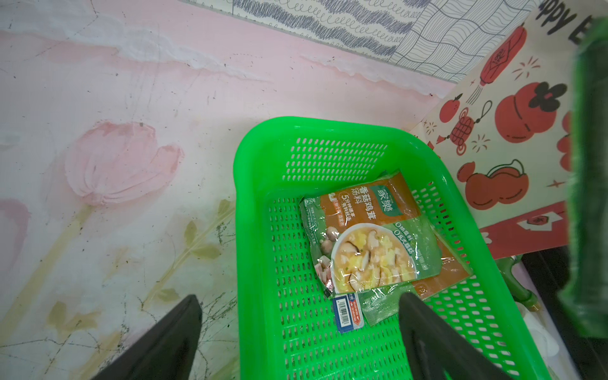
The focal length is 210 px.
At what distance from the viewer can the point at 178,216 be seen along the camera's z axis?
0.24 metres

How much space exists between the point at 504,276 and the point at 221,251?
42.8 centimetres

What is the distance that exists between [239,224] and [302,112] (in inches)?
10.50

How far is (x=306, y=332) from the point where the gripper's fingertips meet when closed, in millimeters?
166

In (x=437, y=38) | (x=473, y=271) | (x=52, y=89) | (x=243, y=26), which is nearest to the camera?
(x=473, y=271)

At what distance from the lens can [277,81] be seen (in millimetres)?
390

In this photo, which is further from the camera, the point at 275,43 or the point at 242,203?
the point at 275,43

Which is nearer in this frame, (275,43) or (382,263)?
(382,263)

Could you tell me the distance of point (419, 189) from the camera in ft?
0.94

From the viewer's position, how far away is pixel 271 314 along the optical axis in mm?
224

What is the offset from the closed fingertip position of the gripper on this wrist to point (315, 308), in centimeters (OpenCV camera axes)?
(1.8, 8.1, 14.6)

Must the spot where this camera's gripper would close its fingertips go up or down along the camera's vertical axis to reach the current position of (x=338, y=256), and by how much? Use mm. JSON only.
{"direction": "down", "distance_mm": 29}

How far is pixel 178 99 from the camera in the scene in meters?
0.31

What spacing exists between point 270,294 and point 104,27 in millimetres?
434

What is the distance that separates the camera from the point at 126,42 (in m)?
0.32

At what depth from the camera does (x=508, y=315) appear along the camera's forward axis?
0.21m

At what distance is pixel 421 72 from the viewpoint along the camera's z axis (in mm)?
625

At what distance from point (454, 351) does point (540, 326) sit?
0.39m

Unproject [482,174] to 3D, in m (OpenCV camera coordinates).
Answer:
(0.214, -0.012, 0.249)

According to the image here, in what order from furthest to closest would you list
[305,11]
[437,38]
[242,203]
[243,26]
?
[437,38]
[305,11]
[243,26]
[242,203]

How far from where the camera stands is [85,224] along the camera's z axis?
0.21 m

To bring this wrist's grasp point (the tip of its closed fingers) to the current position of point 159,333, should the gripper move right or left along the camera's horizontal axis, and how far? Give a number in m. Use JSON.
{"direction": "left", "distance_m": 0.047}

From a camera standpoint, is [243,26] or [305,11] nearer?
[243,26]

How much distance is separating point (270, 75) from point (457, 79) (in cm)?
62.7

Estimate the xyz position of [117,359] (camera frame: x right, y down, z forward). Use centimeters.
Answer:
(-5.3, 4.8, 6.2)

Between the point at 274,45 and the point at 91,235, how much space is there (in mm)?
414

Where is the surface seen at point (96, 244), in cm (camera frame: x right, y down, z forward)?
(-19.9, 5.5, 20.7)
